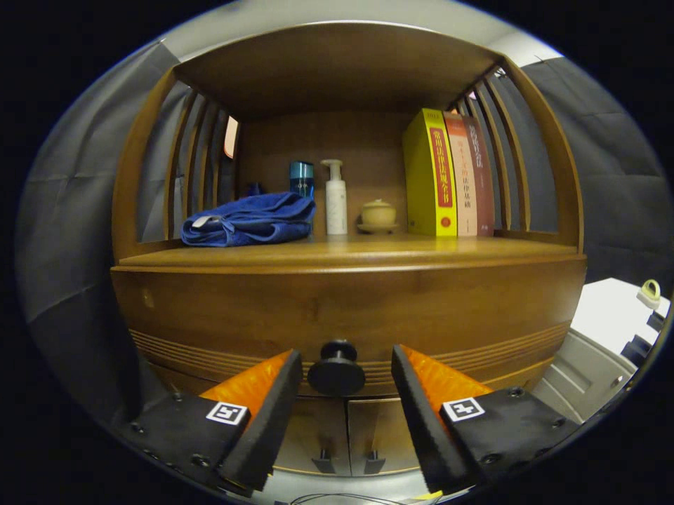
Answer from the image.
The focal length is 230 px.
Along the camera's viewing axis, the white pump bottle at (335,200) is 47.7 centimeters out.
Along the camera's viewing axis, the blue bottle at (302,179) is 45.9 centimeters out.
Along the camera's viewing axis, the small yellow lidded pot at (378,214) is 44.5 centimeters out.
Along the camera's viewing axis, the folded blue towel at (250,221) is 27.9 centimeters out.
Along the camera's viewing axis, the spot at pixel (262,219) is 28.5 centimeters out.
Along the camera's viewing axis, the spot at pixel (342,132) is 53.0 centimeters out.
